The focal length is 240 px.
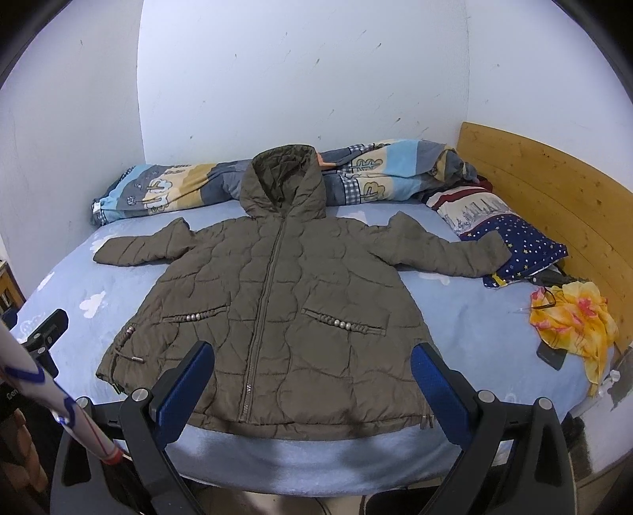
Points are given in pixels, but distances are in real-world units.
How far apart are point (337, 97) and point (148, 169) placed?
103.4cm

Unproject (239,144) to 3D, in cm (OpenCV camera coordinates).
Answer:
(-39.6, -69.8, 114.9)

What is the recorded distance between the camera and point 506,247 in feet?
1.612

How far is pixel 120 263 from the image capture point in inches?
21.23

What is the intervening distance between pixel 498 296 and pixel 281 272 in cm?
50.6

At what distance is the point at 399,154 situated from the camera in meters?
0.814

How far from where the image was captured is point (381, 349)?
332 millimetres

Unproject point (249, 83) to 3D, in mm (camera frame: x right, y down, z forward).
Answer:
(-323, -976, 942)

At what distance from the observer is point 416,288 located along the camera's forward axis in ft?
1.579

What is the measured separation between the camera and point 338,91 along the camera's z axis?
984mm

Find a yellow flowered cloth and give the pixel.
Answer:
(574, 321)

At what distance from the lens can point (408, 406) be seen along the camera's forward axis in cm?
25.5

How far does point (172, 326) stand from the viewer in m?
0.361

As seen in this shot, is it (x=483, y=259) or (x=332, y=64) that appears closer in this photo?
(x=483, y=259)

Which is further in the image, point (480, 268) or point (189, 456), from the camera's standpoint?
point (480, 268)

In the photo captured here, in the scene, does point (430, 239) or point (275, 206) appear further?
point (275, 206)

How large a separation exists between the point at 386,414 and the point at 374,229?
462mm

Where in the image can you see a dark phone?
(550,355)

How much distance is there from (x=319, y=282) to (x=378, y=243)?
189 millimetres
